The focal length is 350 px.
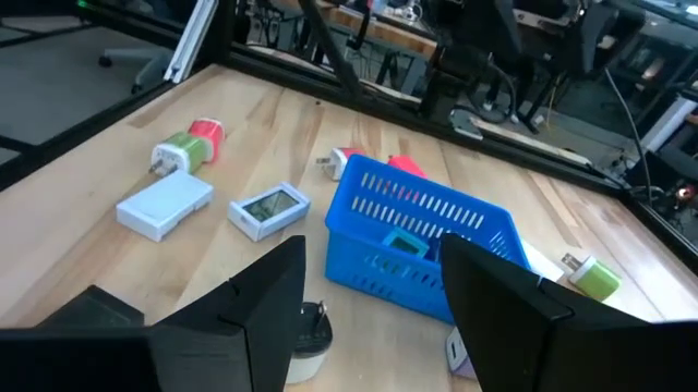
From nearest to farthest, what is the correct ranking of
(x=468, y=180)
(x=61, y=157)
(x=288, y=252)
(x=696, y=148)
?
(x=288, y=252) → (x=61, y=157) → (x=468, y=180) → (x=696, y=148)

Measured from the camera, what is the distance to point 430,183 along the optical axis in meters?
0.316

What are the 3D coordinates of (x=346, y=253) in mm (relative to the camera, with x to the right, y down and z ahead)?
(-1, 41, 238)

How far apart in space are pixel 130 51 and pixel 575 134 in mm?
4601

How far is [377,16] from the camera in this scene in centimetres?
143.0

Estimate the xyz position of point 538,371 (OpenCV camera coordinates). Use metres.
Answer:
(0.034, 0.032, 0.062)

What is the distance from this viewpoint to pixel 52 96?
1.765 m

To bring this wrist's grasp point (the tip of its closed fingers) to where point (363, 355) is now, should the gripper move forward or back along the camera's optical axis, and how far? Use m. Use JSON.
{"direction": "forward", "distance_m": 0.117}

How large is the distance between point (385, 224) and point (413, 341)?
0.117 meters

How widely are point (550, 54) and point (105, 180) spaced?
0.401m

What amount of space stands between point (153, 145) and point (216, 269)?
15.9 centimetres

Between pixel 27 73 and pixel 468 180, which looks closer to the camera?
pixel 468 180

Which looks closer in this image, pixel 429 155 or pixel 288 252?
pixel 288 252

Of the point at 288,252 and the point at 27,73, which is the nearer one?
the point at 288,252

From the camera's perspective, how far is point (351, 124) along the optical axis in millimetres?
515

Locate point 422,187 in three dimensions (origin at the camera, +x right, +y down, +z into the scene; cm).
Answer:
(6.7, -0.4, 31.9)

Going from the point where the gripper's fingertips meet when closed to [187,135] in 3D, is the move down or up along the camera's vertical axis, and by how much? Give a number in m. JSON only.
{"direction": "up", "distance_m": 0.068}

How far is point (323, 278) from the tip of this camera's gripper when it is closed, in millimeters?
166

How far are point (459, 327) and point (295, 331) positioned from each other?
0.141ft

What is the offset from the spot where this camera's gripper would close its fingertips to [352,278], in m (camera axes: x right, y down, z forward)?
(-0.007, 0.043, 0.145)

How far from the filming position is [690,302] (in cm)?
40.8

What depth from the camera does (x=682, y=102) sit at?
3755mm

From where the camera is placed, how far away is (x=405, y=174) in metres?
0.317

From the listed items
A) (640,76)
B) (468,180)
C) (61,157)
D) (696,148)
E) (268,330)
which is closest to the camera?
(268,330)

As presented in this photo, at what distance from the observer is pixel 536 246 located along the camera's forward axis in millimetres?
400

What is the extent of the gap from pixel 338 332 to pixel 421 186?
148 millimetres

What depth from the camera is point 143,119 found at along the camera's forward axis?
0.358 m
